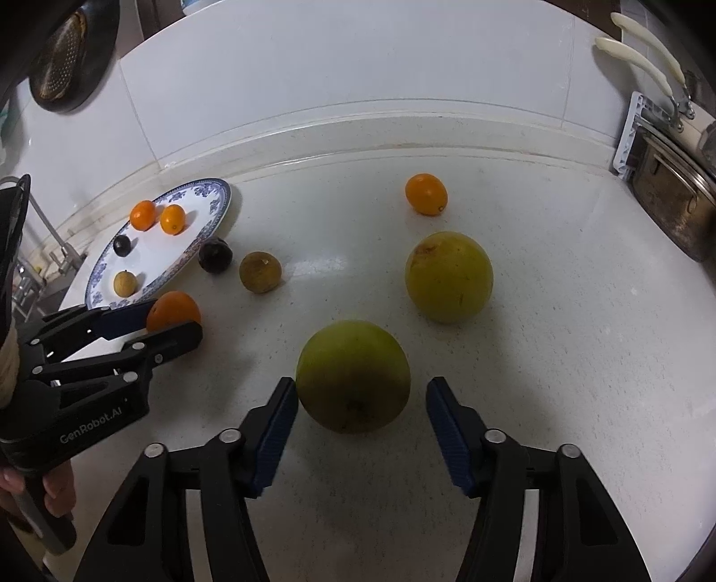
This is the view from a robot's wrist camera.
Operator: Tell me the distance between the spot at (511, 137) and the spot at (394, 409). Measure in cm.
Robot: 36.8
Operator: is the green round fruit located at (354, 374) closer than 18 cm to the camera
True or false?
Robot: True.
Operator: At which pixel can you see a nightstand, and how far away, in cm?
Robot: Not in frame.
